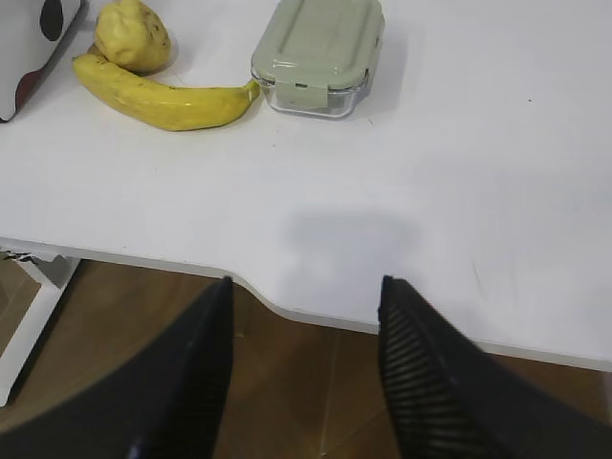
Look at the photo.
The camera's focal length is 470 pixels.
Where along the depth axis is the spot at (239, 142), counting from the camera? Around 43.6 cm.
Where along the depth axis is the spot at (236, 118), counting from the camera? Around 44.4 cm.
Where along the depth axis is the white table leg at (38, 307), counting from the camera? Around 115.1 cm.
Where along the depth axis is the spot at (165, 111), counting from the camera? Around 42.0 cm.
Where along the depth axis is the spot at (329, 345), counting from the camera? Around 111.5 cm.
